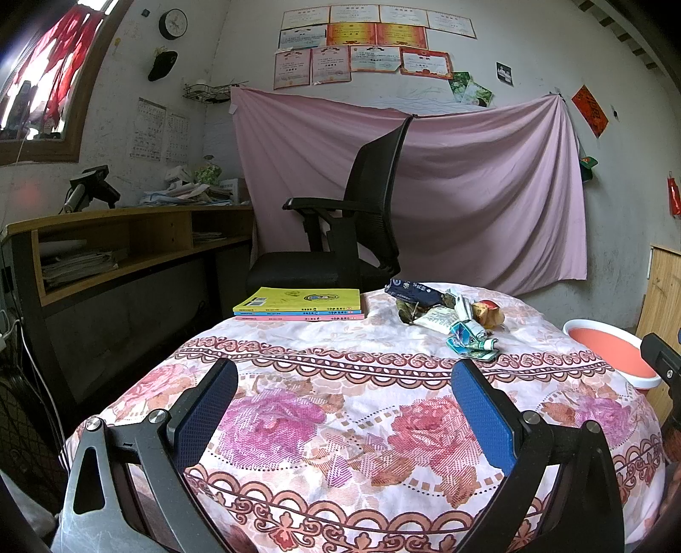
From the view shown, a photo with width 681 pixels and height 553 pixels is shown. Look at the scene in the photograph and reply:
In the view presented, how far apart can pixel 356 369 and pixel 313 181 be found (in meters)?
1.02

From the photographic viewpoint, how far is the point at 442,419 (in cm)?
17.8

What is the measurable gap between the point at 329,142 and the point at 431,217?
57.8cm

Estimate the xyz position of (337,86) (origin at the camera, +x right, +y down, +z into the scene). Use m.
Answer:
(-0.021, -1.014, 1.034)

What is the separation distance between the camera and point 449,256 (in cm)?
116.2

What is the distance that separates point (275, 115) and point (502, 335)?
124.7cm

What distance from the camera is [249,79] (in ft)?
3.41

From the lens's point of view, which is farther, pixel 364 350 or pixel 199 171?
pixel 199 171

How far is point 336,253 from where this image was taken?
0.63 metres

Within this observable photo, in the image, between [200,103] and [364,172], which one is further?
[200,103]

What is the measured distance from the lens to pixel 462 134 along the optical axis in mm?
1000

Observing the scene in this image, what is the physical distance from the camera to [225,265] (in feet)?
4.29

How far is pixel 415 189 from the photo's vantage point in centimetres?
109.6

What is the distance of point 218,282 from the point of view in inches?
52.74

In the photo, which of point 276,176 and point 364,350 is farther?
point 276,176

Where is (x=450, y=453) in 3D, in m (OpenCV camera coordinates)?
(0.074, 0.114, 0.141)

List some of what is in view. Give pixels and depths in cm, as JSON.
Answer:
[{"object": "books", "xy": [300, 302], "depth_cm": 42.4}]

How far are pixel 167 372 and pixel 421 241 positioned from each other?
3.656ft
